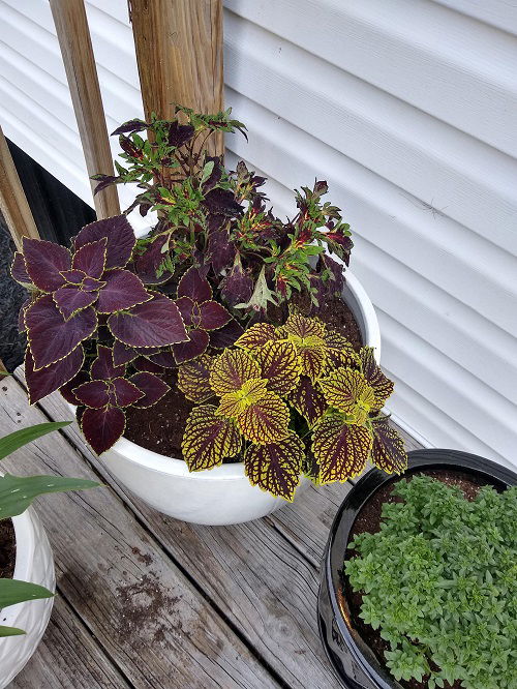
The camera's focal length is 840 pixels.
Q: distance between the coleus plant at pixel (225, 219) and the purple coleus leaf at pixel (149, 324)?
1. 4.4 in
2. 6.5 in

2

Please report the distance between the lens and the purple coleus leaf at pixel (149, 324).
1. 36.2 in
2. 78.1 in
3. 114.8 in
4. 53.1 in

1

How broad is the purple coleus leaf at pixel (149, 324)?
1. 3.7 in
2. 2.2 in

2

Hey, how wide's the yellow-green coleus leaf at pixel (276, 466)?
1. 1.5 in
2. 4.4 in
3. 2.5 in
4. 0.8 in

3

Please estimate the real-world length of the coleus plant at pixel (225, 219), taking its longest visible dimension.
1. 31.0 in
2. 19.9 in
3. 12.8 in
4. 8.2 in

3

